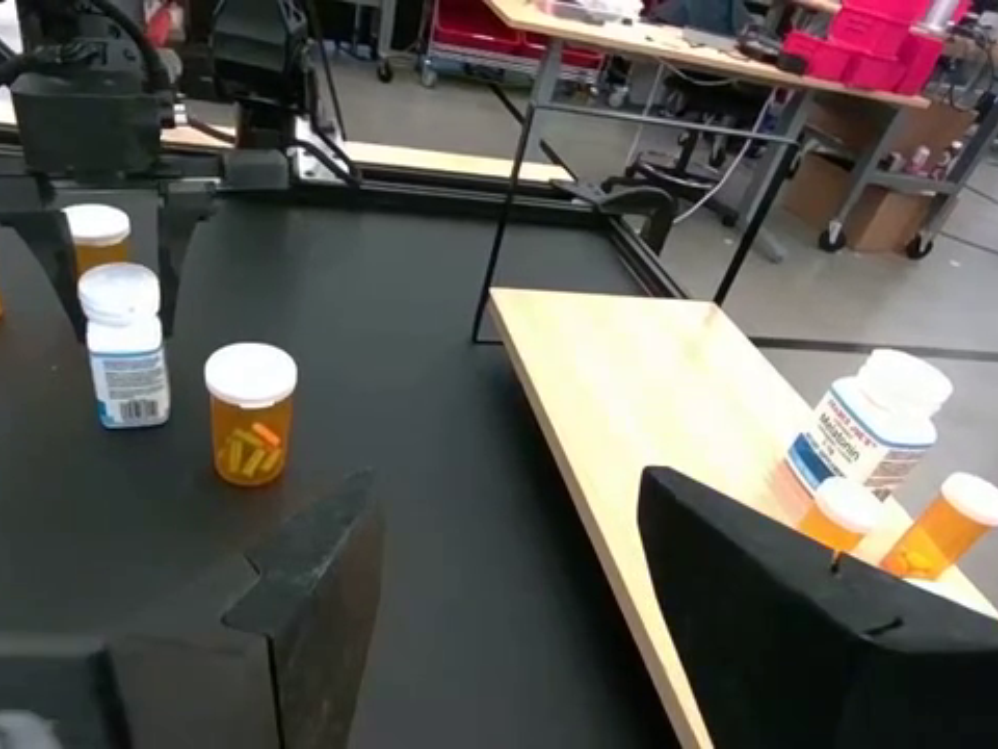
> Does the bottle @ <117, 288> measure narrower than 8 cm? Answer yes or no.
Yes
> Up or down in the image: which way must the bottle move to reach the large white cap @ <976, 498>?
down
> Horizontally in the photo, is the path from the large white cap @ <976, 498> to the bottle to the right or to the left?
left
